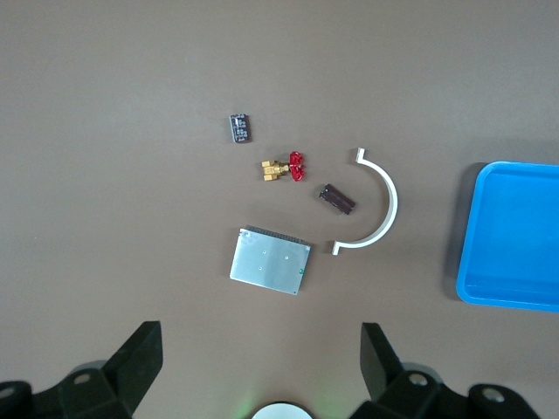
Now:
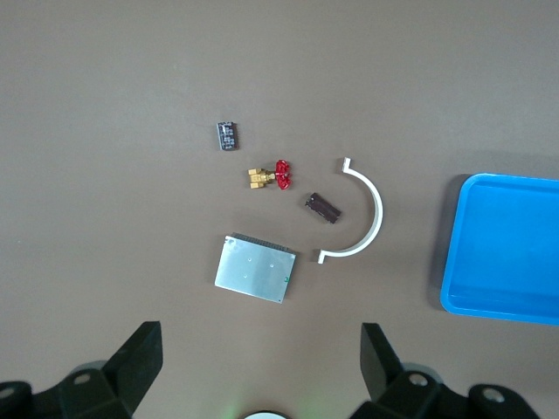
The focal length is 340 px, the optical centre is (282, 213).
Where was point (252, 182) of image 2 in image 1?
[266, 175]
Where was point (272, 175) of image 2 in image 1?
[286, 167]
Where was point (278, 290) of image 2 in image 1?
[293, 282]
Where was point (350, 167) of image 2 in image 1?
[364, 157]
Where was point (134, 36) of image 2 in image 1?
[145, 29]
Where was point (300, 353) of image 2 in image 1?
[315, 345]
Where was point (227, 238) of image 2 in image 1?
[241, 231]
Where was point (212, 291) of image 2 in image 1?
[227, 284]
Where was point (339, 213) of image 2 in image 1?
[353, 204]
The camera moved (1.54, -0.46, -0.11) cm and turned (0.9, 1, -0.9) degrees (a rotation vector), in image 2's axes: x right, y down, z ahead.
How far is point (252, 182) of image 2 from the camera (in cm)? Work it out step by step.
In image 1: (266, 175)
Lens distortion: small
With the camera's turn undone = (266, 175) rotated by (-0.9, -1, 0.9) degrees = (261, 180)
Parallax in x = 261 - 252 = 9 px, too small to triangulate
Depth ≈ 60.6 cm
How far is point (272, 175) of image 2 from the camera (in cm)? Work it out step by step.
In image 1: (286, 167)
Lens distortion: small
With the camera's turn undone = (286, 167) rotated by (-0.9, -1, 0.9) degrees = (281, 172)
Parallax in x = 281 - 272 = 9 px, too small to triangulate
Depth ≈ 60.2 cm
